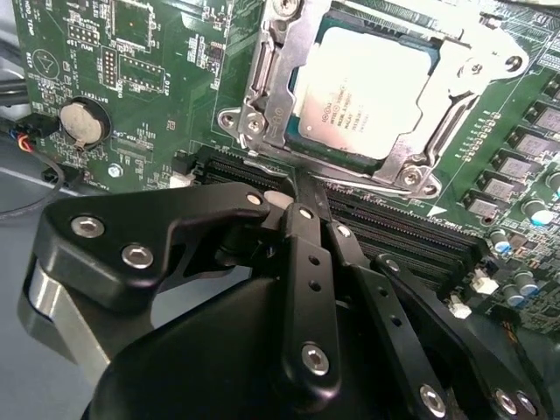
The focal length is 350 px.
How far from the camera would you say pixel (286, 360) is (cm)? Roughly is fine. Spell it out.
six centimetres
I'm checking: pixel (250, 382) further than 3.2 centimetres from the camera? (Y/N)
Y
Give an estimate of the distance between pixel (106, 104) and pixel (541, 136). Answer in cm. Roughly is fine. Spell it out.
eighteen centimetres
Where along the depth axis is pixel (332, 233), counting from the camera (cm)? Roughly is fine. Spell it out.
twelve centimetres
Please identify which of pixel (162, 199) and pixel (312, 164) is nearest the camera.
pixel (162, 199)
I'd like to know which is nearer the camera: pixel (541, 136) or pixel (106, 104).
pixel (541, 136)
